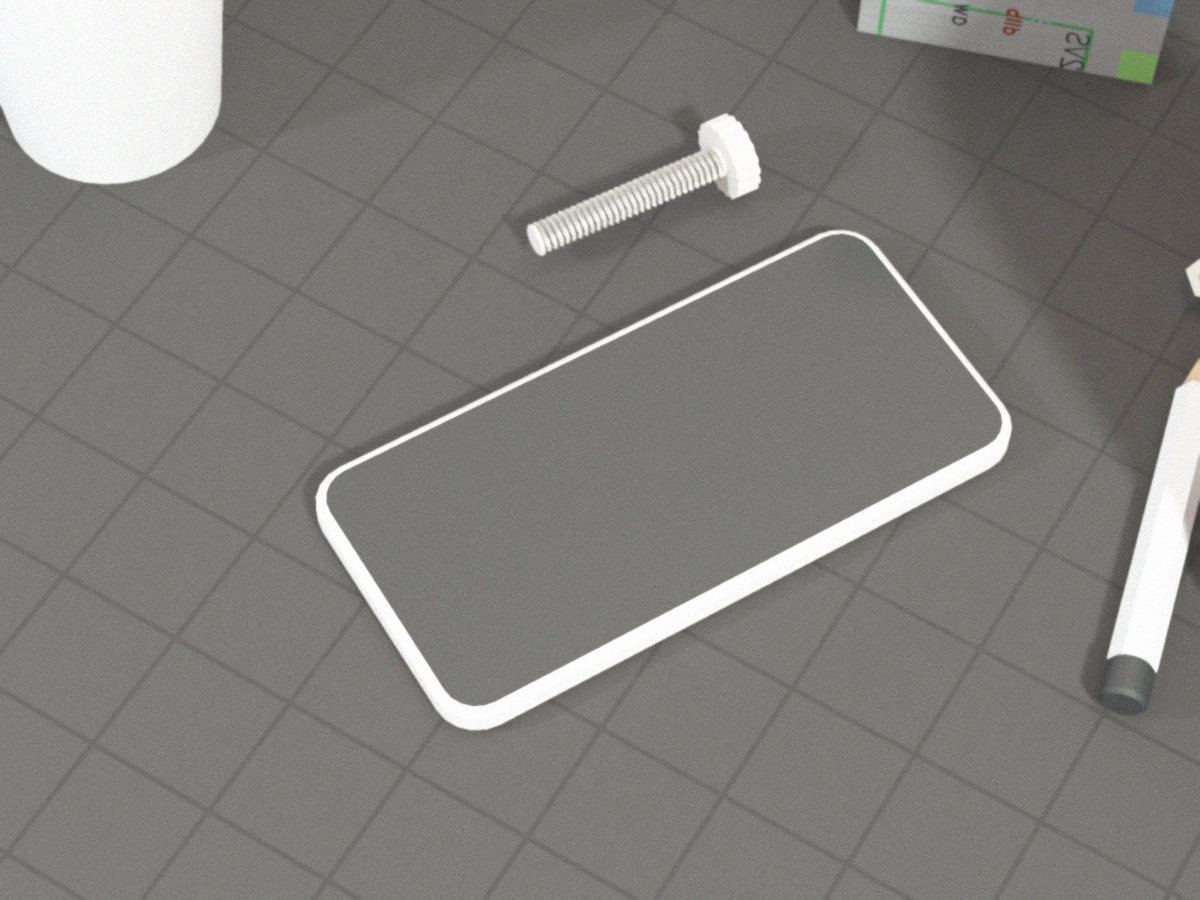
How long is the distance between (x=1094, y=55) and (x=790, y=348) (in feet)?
0.384

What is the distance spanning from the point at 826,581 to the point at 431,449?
0.092m

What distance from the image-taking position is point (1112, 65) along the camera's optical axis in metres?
0.733

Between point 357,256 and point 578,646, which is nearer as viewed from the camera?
point 578,646

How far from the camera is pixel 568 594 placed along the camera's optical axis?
648 millimetres

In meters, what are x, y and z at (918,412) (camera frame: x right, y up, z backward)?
(0.072, 0.008, -0.674)

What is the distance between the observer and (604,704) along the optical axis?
25.30 inches

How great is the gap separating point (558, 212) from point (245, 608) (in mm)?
121

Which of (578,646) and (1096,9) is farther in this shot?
(1096,9)

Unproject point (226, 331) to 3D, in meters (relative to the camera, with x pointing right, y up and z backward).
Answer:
(-0.086, 0.027, -0.693)

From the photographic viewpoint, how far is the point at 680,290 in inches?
27.60

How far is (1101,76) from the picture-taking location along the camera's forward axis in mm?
738

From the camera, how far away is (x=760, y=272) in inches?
27.33

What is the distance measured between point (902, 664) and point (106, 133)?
22.1cm

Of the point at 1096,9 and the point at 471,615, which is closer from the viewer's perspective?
the point at 471,615

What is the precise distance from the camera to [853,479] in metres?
0.664

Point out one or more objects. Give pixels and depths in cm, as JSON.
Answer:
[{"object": "bolt", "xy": [713, 162], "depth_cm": 70.5}]

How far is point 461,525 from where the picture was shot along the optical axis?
656 millimetres
